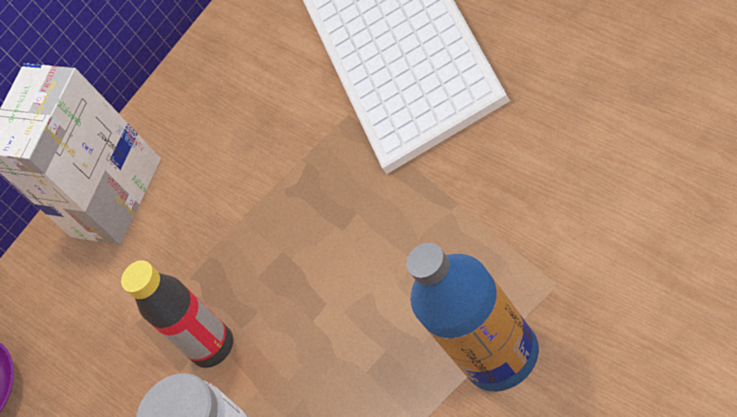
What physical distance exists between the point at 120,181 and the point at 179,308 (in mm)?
227

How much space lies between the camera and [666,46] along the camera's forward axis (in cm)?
153.7

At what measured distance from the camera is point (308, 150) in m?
1.65

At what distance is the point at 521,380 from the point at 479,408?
4.1cm

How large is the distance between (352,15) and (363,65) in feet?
0.21

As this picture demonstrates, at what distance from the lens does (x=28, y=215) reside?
79.60 inches

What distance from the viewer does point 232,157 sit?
1688 mm

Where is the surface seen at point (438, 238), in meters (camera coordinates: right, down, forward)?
(0.061, 0.026, 1.533)

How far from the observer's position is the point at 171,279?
4.922 ft

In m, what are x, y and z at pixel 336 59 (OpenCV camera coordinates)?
(-0.030, -0.143, 1.677)

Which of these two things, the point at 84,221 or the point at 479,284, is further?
the point at 84,221

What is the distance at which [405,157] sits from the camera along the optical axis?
1.58 m

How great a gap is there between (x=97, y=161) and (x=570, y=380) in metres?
0.52

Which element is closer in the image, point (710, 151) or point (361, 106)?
point (710, 151)

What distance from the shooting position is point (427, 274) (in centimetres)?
131.2

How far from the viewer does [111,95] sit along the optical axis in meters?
2.04

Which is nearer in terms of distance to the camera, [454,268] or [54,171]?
[454,268]
